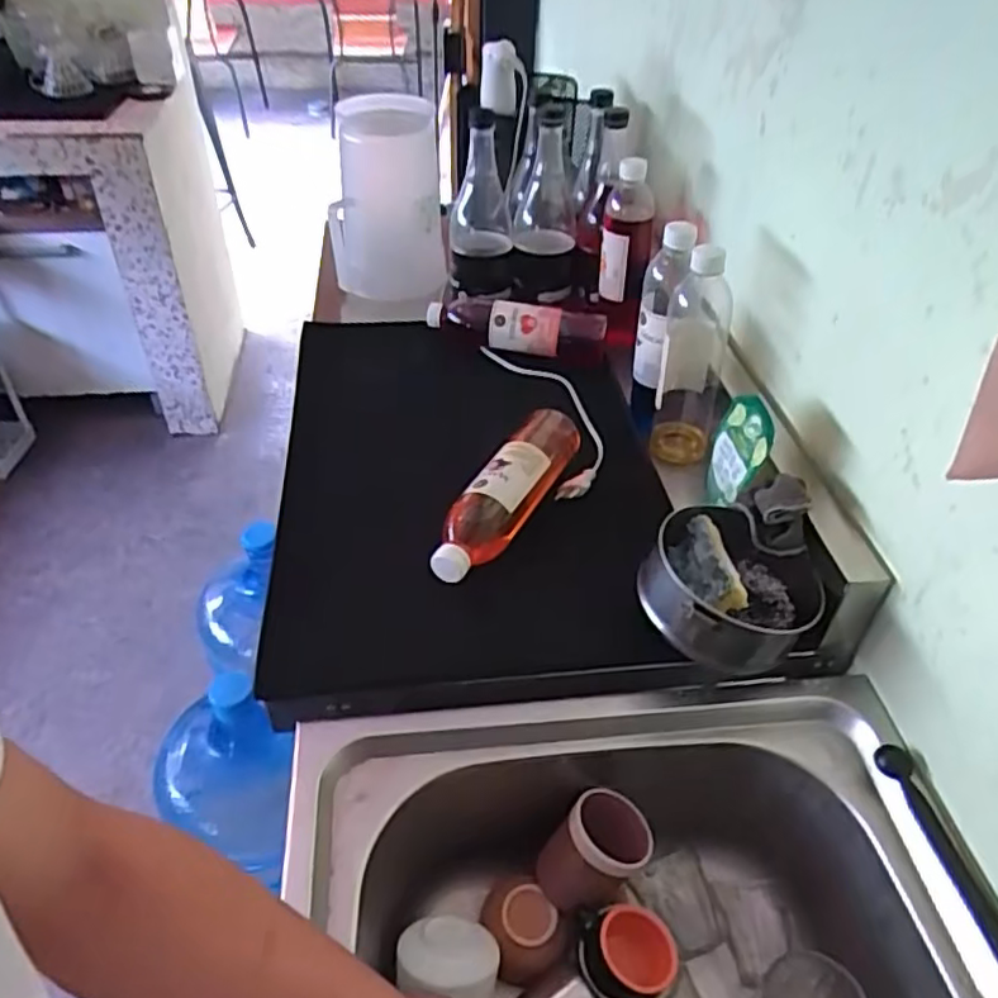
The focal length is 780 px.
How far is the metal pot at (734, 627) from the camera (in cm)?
66.0
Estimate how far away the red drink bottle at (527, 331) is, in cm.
101.5
